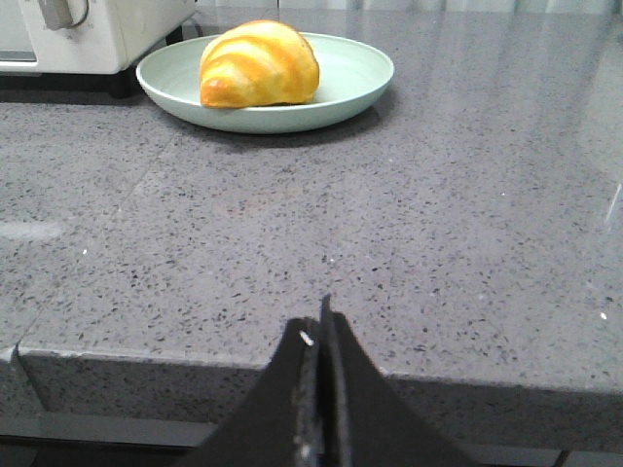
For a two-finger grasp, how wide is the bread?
Approx. 3.0 inches
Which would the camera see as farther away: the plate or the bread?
The plate
